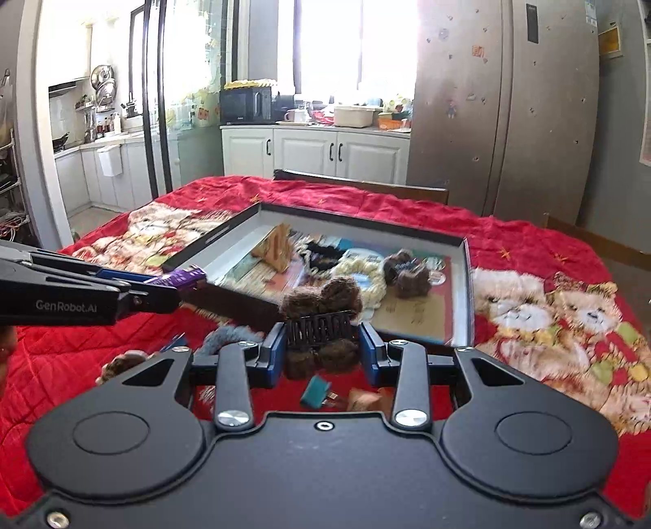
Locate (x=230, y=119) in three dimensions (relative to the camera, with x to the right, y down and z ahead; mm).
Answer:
(-670, -984, 1967)

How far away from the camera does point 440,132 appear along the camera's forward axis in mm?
1199

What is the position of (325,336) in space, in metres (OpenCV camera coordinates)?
(0.001, 0.036, 0.133)

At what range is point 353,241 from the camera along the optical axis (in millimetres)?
423

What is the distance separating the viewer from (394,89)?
1.83 metres

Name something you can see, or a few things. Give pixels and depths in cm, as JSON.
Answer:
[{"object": "brown furry hair clip", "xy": [322, 301], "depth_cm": 13.9}]

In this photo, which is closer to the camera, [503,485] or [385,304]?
[503,485]

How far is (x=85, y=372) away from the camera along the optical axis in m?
0.20

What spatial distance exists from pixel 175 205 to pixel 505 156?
4.237 ft

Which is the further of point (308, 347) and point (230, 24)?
point (230, 24)

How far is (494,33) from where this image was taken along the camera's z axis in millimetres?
880

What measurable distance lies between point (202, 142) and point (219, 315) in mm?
2097

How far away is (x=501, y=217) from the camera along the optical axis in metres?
1.24

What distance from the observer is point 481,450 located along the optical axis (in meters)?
0.04

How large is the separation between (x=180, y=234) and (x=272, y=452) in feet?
1.56

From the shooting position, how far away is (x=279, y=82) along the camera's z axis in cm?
203.3

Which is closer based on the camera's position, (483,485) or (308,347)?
(483,485)

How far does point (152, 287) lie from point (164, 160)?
74.90 inches
